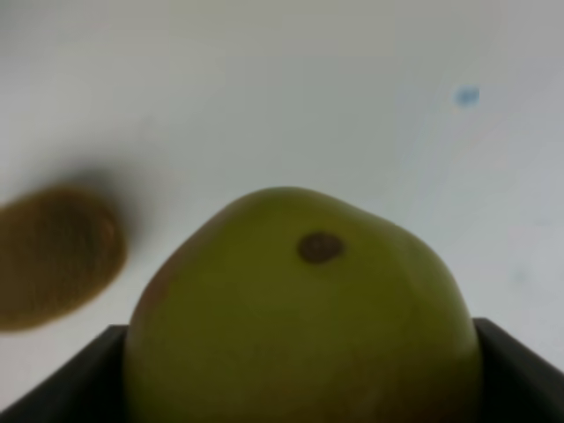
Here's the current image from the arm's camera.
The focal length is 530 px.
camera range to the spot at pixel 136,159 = 25.5 cm.
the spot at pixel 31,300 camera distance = 21.7 cm.
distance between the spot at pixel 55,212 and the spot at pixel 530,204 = 21.0 cm.
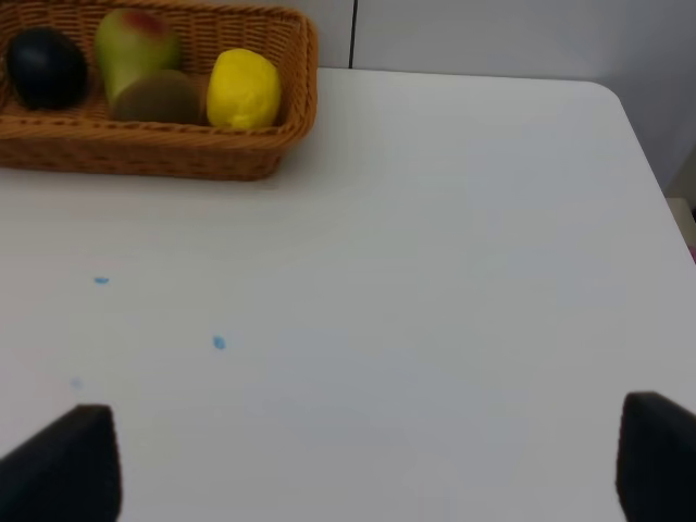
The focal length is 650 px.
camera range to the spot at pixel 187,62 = 63.1 cm.
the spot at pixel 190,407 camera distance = 40.8 cm.
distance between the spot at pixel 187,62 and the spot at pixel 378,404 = 39.2 cm.
